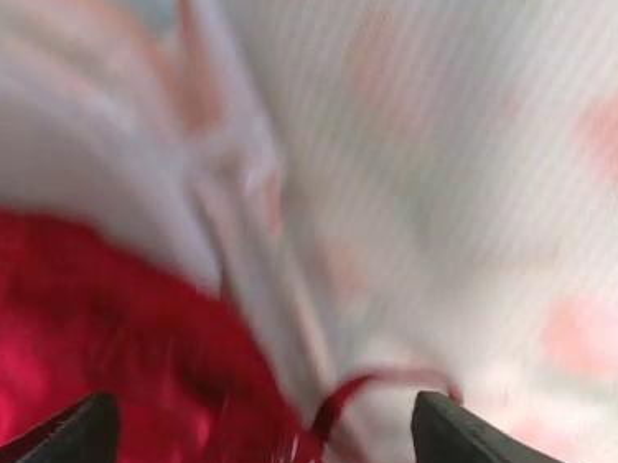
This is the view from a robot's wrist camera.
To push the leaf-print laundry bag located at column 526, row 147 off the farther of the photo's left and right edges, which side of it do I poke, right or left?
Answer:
right
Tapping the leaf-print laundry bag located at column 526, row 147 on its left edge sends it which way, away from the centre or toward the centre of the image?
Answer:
away from the centre
